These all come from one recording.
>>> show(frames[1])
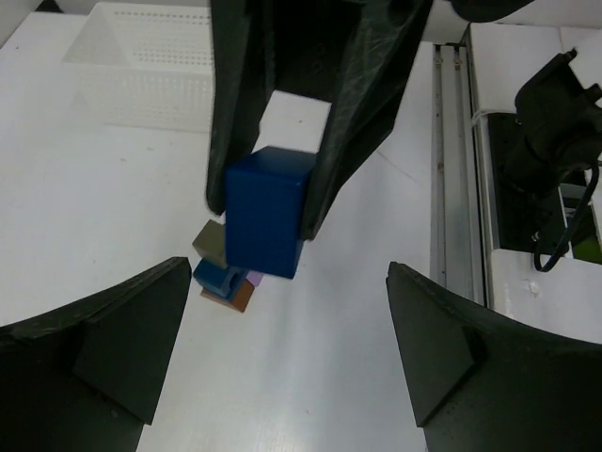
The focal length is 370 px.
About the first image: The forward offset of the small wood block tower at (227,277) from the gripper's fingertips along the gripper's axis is 9.9cm.
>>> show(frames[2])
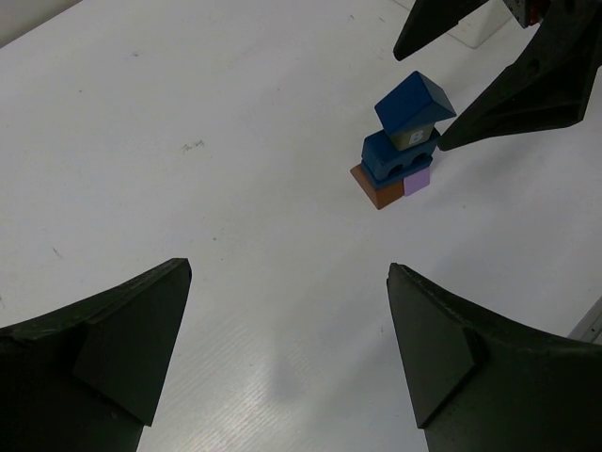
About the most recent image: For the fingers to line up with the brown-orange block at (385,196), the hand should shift 8.5cm to the right.
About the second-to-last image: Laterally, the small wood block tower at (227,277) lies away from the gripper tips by 6.2cm to the left.
